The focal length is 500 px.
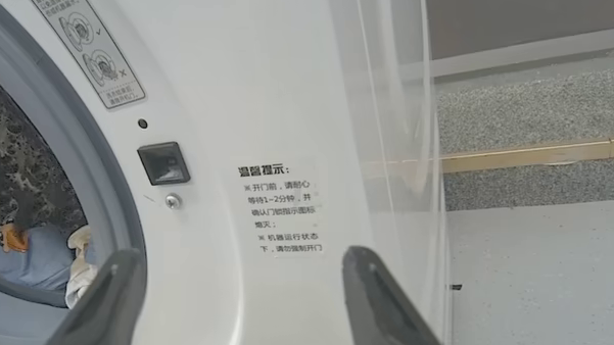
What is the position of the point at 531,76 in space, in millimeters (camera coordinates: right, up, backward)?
(415, 179, -1003)

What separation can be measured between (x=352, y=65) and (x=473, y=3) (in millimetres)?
914

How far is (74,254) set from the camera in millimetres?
427

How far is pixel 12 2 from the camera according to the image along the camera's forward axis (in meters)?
0.213

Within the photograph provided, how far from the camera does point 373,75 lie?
226 millimetres

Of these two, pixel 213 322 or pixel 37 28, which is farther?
pixel 213 322

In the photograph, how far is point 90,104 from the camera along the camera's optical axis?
0.235 metres

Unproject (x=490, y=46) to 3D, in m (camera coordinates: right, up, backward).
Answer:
(0.356, 0.247, -1.048)

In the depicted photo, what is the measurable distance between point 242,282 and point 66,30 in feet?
0.476

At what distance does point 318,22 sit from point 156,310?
217 millimetres

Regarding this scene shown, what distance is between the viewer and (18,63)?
22.6 centimetres

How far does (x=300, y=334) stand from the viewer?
258 millimetres

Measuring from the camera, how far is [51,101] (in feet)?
0.769

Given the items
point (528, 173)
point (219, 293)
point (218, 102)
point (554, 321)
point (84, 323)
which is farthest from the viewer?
point (528, 173)

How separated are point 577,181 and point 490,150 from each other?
0.160 metres

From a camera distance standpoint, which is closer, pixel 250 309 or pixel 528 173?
pixel 250 309

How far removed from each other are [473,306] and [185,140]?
626mm

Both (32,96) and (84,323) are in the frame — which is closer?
(84,323)

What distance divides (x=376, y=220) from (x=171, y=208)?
107mm

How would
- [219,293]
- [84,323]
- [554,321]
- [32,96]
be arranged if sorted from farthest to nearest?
1. [554,321]
2. [219,293]
3. [32,96]
4. [84,323]

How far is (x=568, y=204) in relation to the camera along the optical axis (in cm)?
89.7

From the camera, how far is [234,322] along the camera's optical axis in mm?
281

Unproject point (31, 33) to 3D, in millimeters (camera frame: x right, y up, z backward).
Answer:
(-128, 65, -220)
